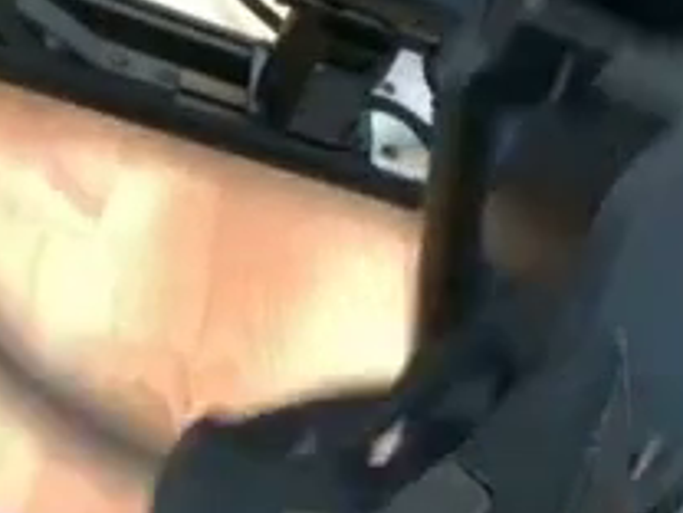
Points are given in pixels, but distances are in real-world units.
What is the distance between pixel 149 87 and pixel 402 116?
0.12 metres

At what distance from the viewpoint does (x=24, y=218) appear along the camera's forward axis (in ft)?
1.52

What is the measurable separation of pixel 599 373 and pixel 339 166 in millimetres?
454

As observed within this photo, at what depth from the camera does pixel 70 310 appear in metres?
0.44

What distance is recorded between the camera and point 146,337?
44.7 cm

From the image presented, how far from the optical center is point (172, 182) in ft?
1.67

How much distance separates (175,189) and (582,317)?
1.131 ft

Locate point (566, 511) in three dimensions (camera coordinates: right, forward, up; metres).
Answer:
(0.014, 0.066, -0.016)

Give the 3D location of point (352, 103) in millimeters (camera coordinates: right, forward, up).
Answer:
(7, 526, 74)

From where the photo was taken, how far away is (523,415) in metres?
0.08

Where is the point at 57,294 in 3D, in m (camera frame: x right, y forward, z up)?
(-0.104, 0.445, -0.013)

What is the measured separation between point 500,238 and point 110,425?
24.4 centimetres

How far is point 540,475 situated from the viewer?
72 mm

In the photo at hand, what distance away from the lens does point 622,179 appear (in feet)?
0.59

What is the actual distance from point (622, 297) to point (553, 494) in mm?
120

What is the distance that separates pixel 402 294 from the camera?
1.699ft

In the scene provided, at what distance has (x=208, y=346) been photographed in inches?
17.92

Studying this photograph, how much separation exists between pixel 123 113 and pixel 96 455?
0.18 meters
